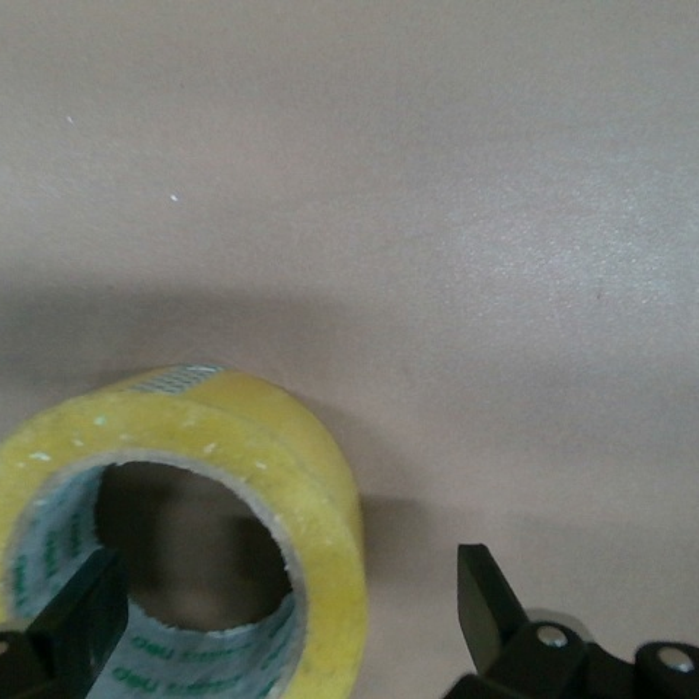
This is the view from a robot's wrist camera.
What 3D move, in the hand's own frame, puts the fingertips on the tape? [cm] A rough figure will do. 1 centimetre left, 5 centimetres up, 3 centimetres back
